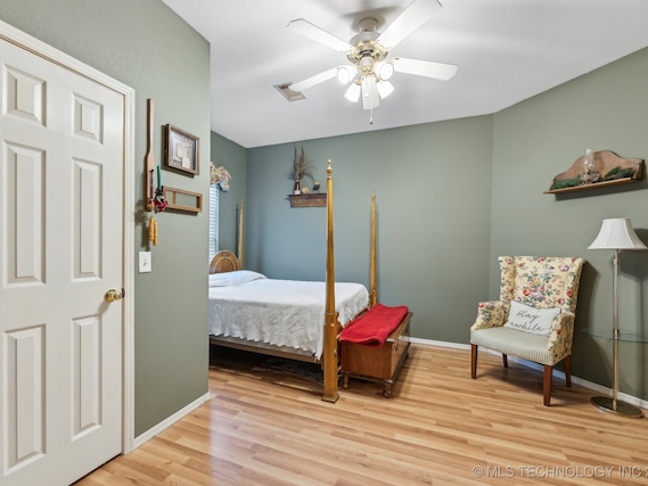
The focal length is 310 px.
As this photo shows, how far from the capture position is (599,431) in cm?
207

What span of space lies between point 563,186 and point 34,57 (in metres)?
3.80

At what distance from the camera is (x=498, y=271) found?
3.58 meters

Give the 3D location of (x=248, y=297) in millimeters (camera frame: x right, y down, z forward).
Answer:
(-706, 510, 2851)

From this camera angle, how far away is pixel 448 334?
3.79 meters

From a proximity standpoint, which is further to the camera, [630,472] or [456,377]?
[456,377]

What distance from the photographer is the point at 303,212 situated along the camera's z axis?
450 centimetres

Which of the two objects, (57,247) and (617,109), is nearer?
(57,247)

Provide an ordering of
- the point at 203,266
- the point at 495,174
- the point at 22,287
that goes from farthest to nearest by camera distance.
1. the point at 495,174
2. the point at 203,266
3. the point at 22,287

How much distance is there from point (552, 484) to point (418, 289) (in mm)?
2413

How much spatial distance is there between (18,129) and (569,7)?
122 inches

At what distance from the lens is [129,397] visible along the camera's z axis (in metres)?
1.70

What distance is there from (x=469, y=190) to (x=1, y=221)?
4004 mm

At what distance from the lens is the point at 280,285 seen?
12.0ft

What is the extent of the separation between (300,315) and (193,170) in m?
1.41

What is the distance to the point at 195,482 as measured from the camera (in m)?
1.52

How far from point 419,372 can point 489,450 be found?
3.76 ft

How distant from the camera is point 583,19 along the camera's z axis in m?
2.11

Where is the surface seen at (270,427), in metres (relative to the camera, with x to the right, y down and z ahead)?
(-0.35, 1.21, 2.01)

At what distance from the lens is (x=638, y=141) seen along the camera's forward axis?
2.48 metres

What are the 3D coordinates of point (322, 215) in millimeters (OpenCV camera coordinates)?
(-23, -391, 4392)

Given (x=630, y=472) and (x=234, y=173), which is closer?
(x=630, y=472)

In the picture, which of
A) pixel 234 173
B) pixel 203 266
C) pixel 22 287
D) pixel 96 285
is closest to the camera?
pixel 22 287
